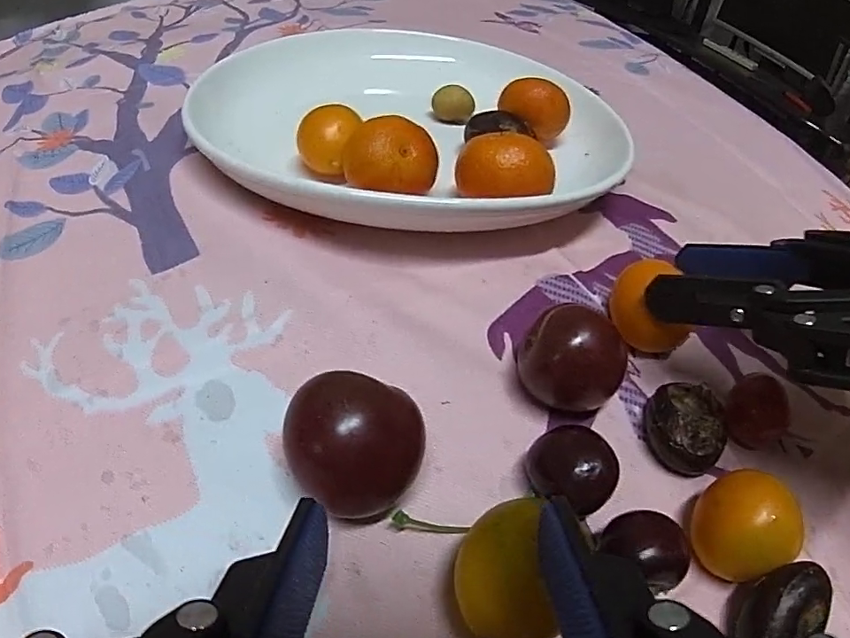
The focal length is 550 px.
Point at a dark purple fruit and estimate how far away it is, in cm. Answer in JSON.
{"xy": [351, 432], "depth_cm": 14.0}
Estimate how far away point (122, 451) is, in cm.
15.8
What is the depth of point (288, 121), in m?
0.29
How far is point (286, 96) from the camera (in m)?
0.31
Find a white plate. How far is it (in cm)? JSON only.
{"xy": [243, 109], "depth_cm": 28.4}
